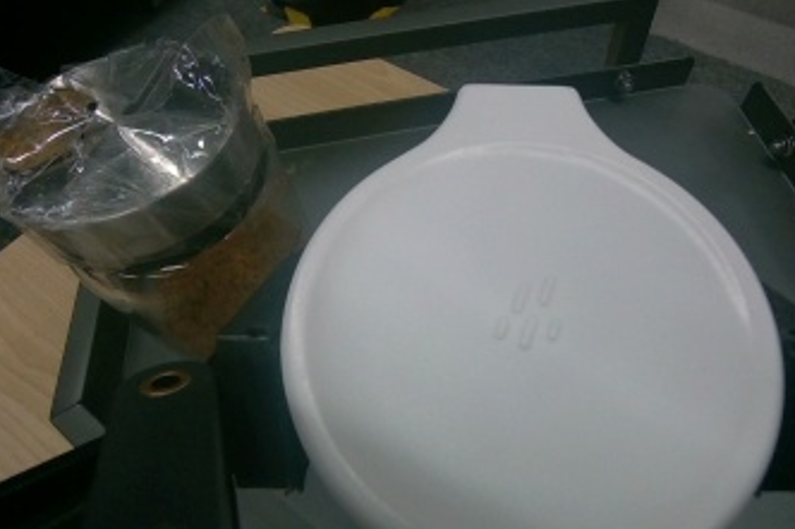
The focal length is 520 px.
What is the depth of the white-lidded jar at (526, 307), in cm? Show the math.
True size ~ 7.4 cm
Edge pixels: (286, 307), (769, 307)
Size in pixels = 769 - 286 = 483 px
Depth = focal length * true size / size in pixels = 520 * 7.4 / 483 = 8.0 cm
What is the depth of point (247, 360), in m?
0.078
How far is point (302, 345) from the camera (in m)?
0.077
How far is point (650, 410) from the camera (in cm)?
7.4
